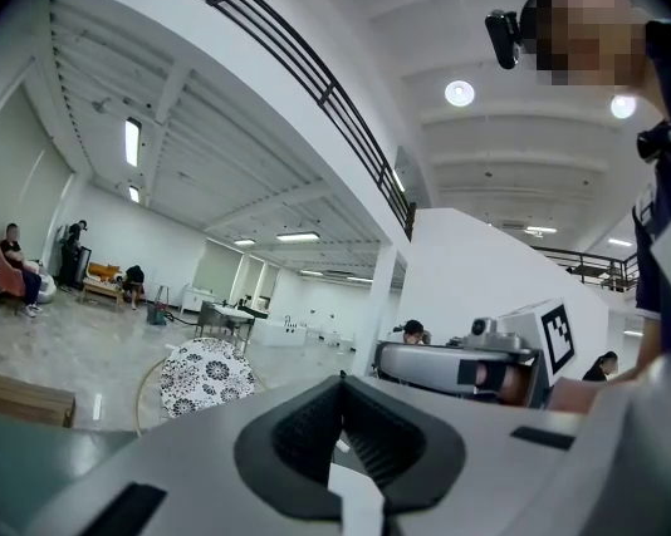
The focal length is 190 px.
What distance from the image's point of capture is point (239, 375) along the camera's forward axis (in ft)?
2.29

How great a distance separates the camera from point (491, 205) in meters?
5.11

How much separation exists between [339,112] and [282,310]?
4893mm

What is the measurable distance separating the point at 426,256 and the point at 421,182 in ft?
7.51

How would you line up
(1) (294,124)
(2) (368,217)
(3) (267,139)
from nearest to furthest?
1. (1) (294,124)
2. (3) (267,139)
3. (2) (368,217)

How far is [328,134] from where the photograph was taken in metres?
1.70

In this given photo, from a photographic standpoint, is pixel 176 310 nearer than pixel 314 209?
No

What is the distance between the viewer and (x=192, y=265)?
468.3 centimetres

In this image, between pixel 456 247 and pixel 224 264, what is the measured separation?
5899 mm

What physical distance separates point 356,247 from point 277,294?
9.106 ft

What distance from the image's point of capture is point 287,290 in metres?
5.53

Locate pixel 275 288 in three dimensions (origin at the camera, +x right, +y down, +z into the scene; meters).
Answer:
(-1.742, 0.573, 5.361)

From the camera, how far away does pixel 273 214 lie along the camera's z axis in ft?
11.83

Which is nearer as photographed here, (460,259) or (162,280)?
(460,259)

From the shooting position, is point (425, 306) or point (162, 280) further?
point (162, 280)

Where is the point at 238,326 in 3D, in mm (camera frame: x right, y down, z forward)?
(-2066, 1223, 3624)

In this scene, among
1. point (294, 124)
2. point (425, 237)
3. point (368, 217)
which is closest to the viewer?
point (294, 124)

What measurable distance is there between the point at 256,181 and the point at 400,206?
2669 millimetres

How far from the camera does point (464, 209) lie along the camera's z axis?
579.8 centimetres

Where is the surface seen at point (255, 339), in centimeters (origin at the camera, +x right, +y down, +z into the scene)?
(-195.0, 172.1, 420.4)

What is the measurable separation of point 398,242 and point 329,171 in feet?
6.50

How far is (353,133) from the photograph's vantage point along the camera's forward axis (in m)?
2.25

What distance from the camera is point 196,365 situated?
60.5 cm
